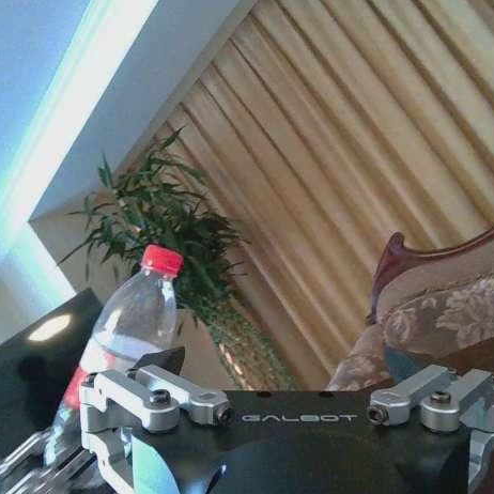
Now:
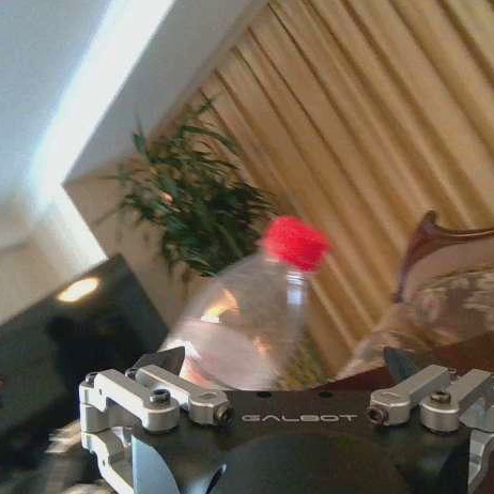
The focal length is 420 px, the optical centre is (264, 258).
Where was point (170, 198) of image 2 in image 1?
[139, 230]
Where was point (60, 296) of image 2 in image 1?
[30, 336]
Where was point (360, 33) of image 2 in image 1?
[320, 65]
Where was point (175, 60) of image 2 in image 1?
[140, 95]
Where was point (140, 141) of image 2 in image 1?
[107, 176]
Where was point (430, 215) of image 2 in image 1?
[397, 236]
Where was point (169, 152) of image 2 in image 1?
[137, 185]
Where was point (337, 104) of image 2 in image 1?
[301, 132]
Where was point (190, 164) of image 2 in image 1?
[158, 196]
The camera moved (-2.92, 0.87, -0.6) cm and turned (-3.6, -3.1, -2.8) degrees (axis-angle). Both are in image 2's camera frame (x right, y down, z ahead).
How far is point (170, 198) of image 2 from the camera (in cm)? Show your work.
In image 1: (139, 230)
Lens distortion: small
Without the rotation = (139, 230) rotated by (3.6, 3.1, 2.8) degrees = (165, 198)
Parallax in x = 165 - 170 = -5 px, too small to triangulate
Estimated depth: about 226.7 cm
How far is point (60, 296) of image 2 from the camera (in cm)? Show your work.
In image 1: (30, 336)
Lens distortion: small
Without the rotation = (30, 336) rotated by (3.6, 3.1, 2.8) degrees = (58, 297)
Parallax in x = 58 - 60 = -2 px, too small to triangulate
Estimated depth: about 245.8 cm
